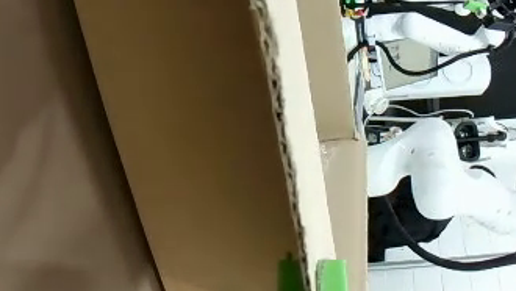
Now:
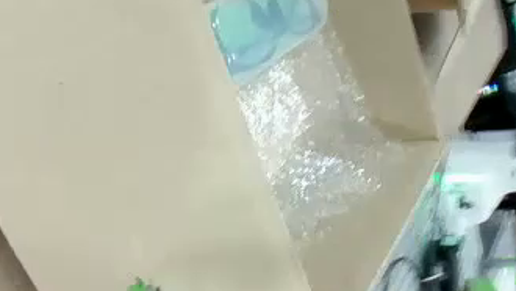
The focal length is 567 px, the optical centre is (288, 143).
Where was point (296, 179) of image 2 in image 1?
hidden
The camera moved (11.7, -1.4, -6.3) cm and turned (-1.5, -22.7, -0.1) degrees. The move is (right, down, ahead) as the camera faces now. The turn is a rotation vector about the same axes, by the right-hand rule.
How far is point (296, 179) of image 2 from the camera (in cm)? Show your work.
In image 1: hidden, so can't triangulate
Depth: about 46.9 cm
